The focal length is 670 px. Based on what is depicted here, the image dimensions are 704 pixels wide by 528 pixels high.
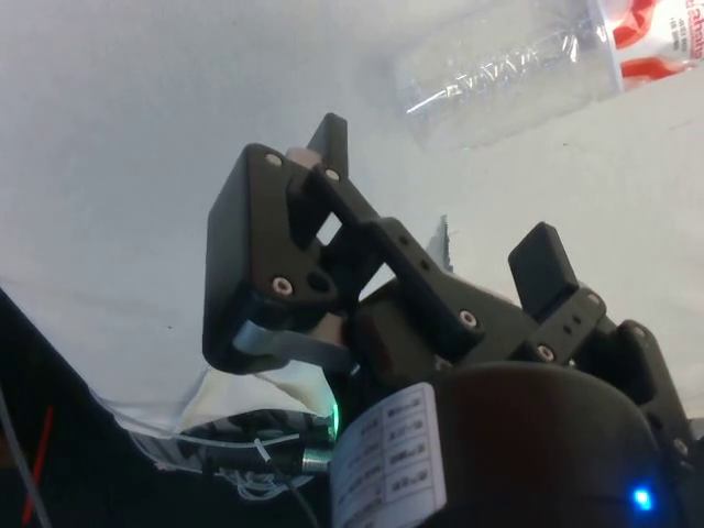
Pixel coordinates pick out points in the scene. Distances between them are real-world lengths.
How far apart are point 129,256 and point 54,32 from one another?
207mm

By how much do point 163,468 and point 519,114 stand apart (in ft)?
2.366

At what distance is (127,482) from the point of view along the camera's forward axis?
3.214 feet

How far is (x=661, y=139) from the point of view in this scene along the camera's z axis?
45.6cm

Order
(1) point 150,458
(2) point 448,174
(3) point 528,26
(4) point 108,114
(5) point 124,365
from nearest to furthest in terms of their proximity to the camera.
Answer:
(3) point 528,26 < (4) point 108,114 < (2) point 448,174 < (5) point 124,365 < (1) point 150,458

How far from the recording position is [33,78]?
40.1 centimetres

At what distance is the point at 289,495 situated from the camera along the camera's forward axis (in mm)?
956

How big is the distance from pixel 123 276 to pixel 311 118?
0.779 feet

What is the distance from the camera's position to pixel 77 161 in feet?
1.497

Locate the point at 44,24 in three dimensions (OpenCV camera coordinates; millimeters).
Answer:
(-171, -139, 372)

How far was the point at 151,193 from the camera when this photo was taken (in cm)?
48.4

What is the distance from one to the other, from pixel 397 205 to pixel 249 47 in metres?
0.167

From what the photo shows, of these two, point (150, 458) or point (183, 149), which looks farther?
point (150, 458)

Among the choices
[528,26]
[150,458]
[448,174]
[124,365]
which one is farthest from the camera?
[150,458]

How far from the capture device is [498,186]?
488 mm

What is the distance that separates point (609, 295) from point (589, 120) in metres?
0.220

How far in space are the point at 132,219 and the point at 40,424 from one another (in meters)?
0.663

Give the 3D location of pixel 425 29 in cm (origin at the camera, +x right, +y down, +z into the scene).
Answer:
(4.0, -14.0, 38.1)

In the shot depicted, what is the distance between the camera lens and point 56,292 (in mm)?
581

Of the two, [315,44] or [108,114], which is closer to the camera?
[315,44]

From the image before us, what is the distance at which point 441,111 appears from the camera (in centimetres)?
43.0

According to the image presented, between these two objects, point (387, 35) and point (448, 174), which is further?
point (448, 174)

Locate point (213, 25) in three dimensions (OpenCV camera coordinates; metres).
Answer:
(-0.078, -0.140, 0.376)
